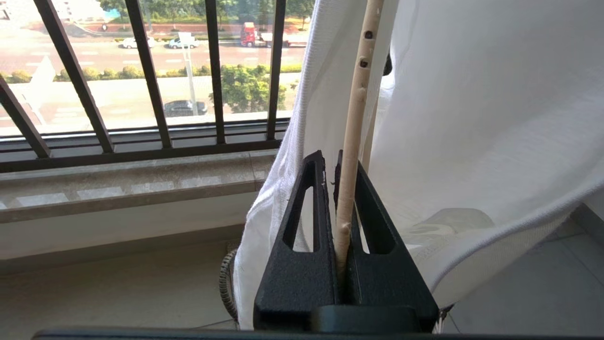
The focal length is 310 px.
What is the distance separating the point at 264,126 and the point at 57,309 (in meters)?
0.74

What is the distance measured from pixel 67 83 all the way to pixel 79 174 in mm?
216

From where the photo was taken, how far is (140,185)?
2.500ft

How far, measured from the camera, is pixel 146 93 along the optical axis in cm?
74.8

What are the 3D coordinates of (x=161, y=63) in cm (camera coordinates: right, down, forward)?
(-33.0, -25.9, 71.6)

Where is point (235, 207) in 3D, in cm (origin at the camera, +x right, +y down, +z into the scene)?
(-19.5, 9.6, 89.0)

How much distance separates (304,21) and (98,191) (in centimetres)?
63.5

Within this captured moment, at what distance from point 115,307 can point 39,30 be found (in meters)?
0.69

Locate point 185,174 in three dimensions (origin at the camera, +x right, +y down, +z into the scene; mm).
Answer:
(-307, 1, 805)

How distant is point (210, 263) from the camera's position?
3.140 feet

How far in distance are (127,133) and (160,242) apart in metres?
0.34

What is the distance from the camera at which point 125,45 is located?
0.67 meters

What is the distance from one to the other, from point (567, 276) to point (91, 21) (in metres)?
1.63

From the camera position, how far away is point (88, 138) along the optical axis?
0.77 meters

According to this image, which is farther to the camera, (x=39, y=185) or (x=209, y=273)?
(x=209, y=273)

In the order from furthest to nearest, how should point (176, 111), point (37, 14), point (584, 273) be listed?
point (584, 273) → point (176, 111) → point (37, 14)

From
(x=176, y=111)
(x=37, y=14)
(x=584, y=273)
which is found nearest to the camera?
(x=37, y=14)

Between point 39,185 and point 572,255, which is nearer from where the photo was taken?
point 39,185

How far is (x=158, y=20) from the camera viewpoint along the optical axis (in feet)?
2.13

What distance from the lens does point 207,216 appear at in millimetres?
891

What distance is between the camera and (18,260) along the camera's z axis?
2.672ft

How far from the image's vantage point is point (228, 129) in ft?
2.83
